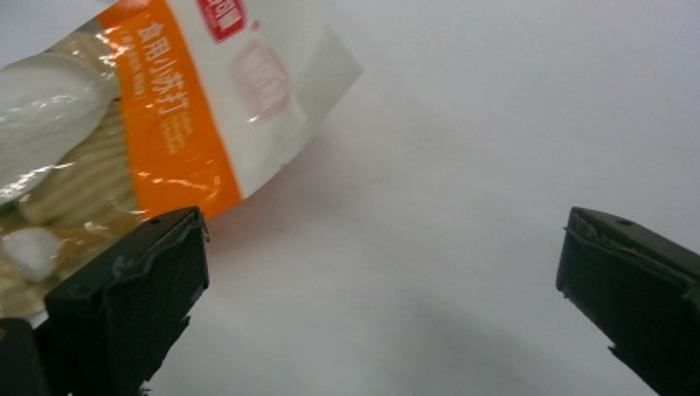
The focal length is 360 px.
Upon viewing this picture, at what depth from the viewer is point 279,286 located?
15.7cm

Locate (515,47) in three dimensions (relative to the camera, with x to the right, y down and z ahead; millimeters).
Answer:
(104, -94, 222)

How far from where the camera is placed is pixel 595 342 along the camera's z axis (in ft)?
0.471

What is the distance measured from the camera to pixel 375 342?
0.482 feet

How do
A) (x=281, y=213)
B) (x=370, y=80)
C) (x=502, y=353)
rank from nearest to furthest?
(x=502, y=353) → (x=281, y=213) → (x=370, y=80)

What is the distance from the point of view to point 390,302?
15.5 centimetres

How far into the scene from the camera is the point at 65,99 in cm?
21.0

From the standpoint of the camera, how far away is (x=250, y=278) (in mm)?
159

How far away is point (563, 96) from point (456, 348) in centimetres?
15.6

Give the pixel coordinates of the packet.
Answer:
[149, 124]

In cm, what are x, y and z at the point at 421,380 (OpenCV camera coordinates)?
(2.8, 7.1, 13.9)

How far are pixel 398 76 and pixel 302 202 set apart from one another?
97 millimetres

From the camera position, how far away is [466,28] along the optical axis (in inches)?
9.14

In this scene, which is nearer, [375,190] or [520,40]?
[375,190]

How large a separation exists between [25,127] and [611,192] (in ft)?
1.035

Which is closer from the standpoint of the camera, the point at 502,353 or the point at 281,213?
the point at 502,353

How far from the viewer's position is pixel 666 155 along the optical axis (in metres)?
0.185

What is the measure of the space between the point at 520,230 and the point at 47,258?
220 mm
